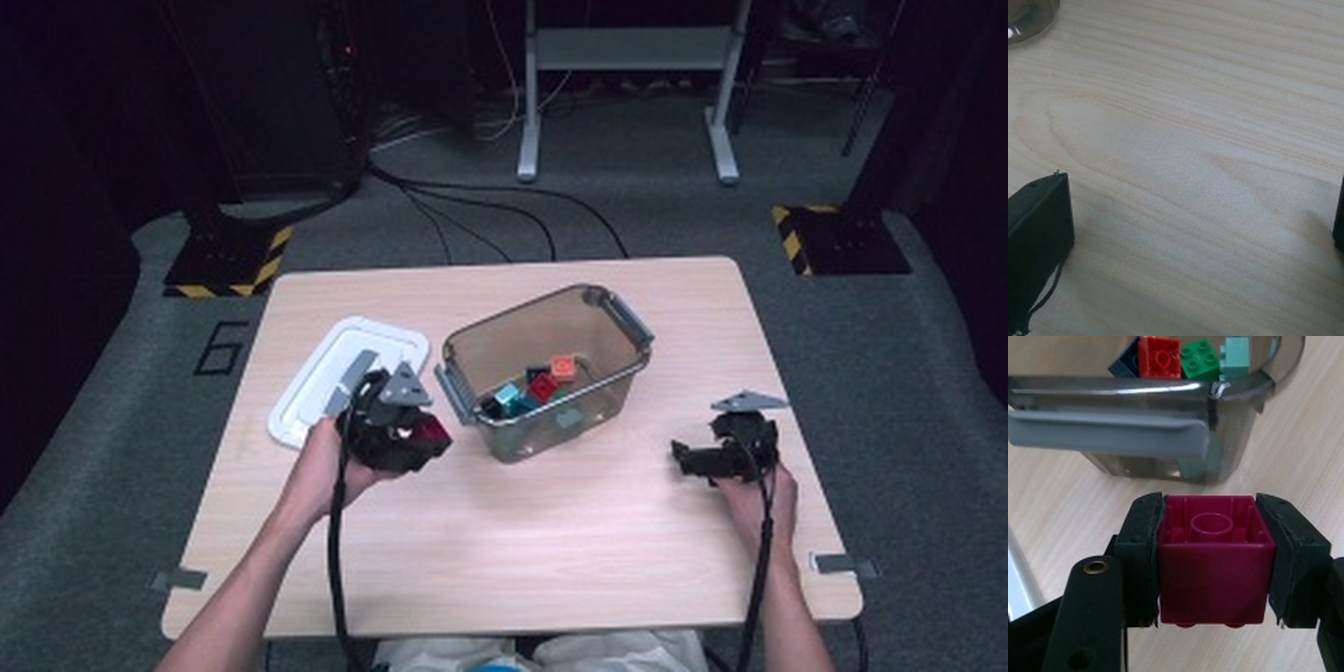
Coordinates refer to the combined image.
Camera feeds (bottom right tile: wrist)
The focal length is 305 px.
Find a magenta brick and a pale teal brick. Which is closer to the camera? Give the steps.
Magenta brick: pixel (1214, 563), depth: about 7.8 cm
Pale teal brick: pixel (1236, 350), depth: about 24.9 cm
Compare the depths: 7.8 < 24.9
Closer to the camera: magenta brick
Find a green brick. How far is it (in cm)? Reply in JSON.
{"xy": [1203, 357], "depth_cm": 26.2}
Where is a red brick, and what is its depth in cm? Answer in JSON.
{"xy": [1162, 356], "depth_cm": 23.7}
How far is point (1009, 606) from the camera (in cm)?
22.2
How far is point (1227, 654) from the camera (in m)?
0.204
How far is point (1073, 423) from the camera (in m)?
0.128
